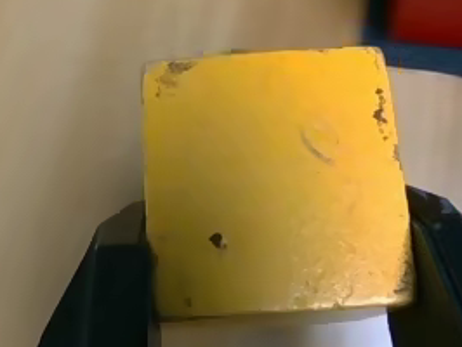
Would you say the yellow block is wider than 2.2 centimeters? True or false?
true
